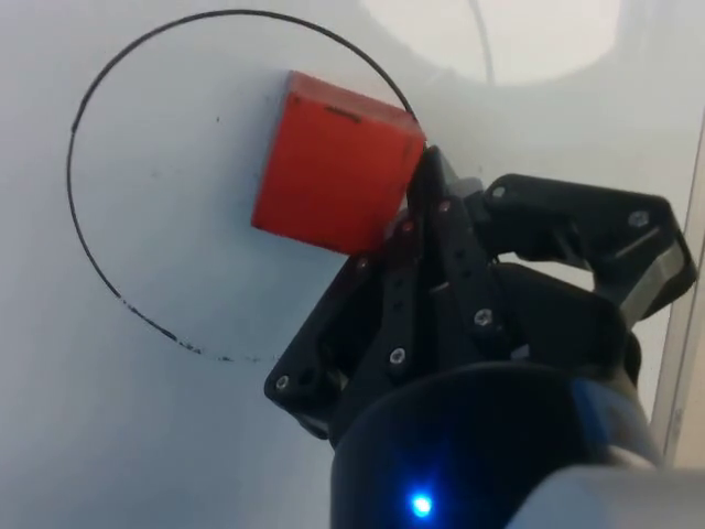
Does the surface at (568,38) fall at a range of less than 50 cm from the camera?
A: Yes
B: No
A
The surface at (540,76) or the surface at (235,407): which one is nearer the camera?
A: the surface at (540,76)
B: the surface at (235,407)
A
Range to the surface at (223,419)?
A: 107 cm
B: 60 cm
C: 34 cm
C
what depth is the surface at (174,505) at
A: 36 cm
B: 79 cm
A
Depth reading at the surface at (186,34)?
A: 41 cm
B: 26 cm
B
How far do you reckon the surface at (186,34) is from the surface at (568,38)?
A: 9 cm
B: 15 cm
B
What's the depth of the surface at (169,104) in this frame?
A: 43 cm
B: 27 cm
B
